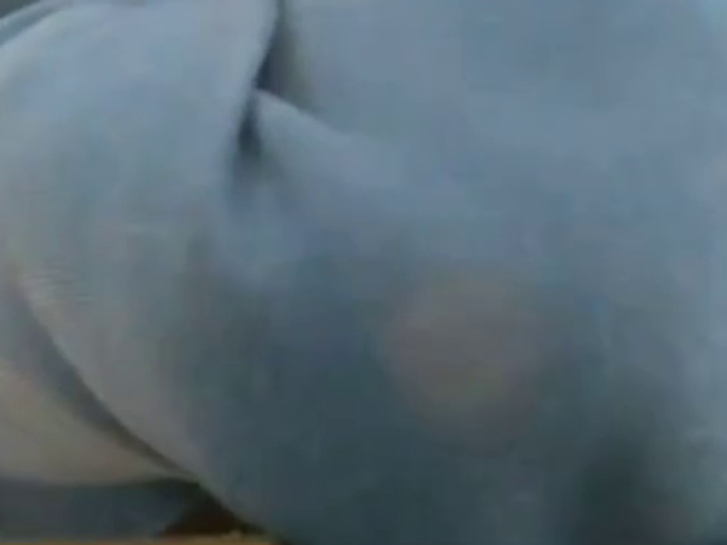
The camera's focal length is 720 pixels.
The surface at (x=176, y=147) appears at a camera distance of 2.5 in.
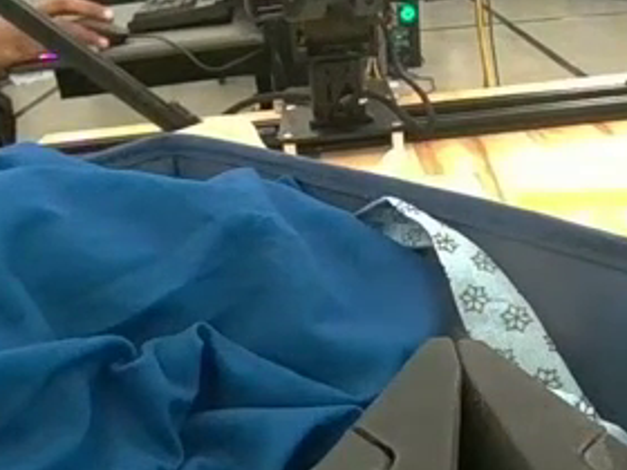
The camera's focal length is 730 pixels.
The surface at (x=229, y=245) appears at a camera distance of 8.6 in.
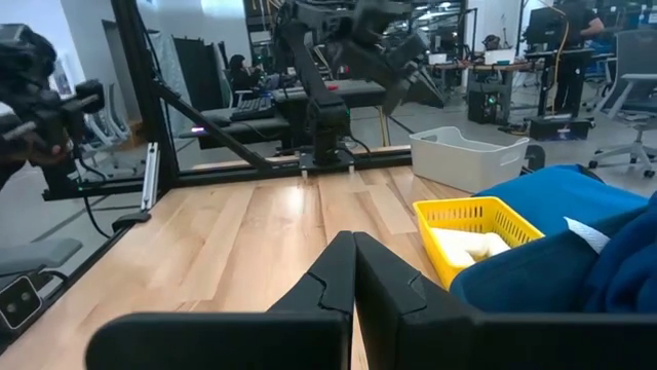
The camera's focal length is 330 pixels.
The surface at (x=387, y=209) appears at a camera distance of 22.1 in.
